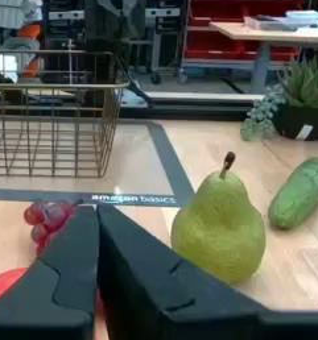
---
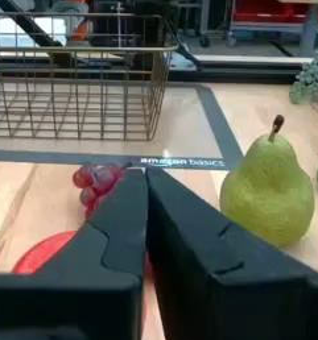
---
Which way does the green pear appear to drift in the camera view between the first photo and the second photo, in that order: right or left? right
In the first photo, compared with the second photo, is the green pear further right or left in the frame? left
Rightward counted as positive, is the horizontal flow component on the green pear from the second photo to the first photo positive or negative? negative
